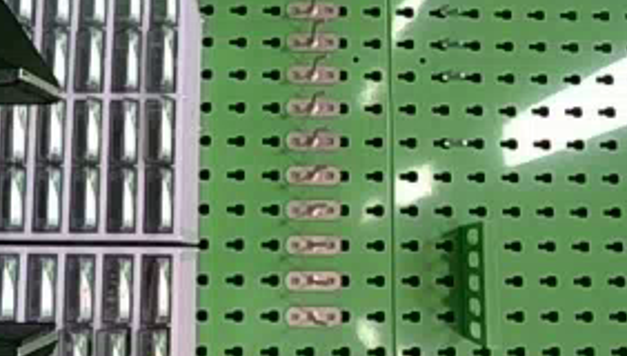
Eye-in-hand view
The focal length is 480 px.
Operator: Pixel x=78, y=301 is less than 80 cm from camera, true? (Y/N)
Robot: Y.
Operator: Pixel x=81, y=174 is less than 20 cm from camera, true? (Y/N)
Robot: N.
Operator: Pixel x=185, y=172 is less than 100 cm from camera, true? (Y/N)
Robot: Y.
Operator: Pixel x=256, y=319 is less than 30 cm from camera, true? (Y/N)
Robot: N.
